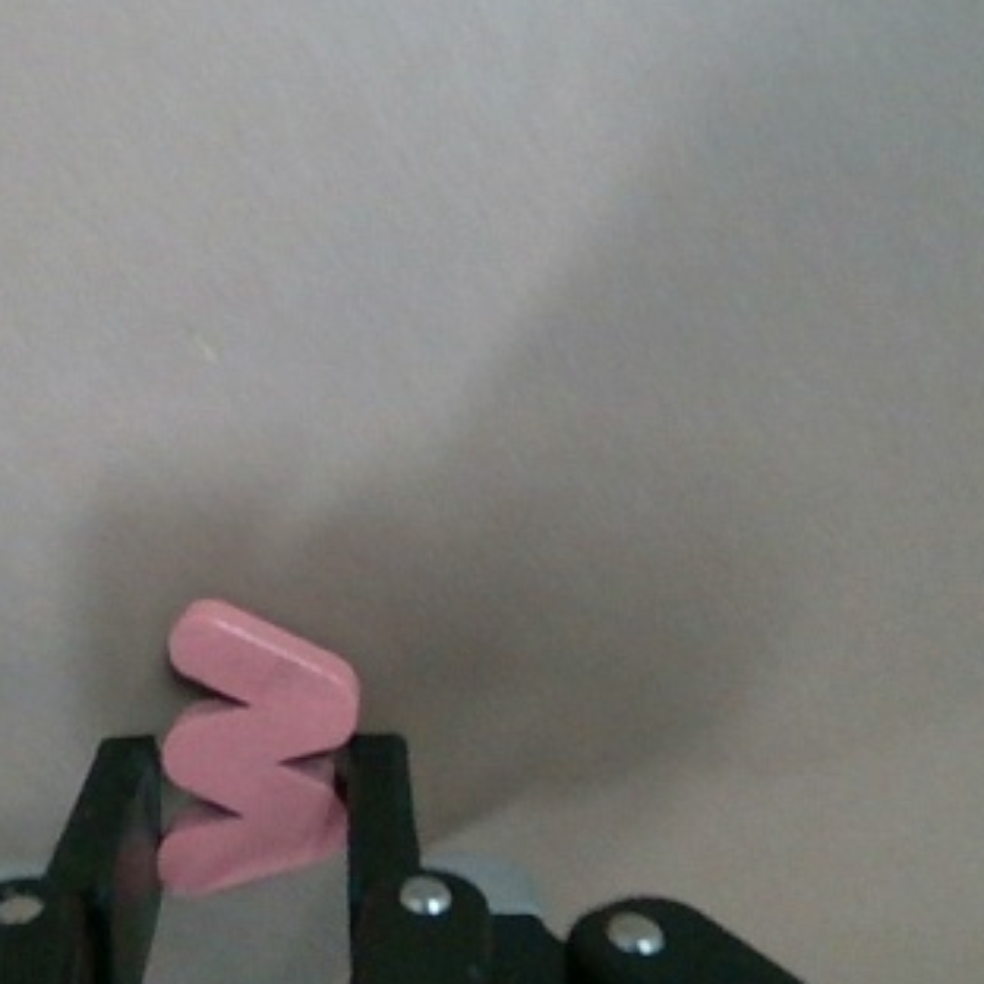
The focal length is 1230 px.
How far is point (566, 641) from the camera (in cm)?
15.8
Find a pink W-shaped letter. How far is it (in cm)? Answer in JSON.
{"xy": [250, 758], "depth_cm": 14.8}
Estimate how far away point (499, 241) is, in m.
0.15
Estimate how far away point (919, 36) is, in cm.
14.8
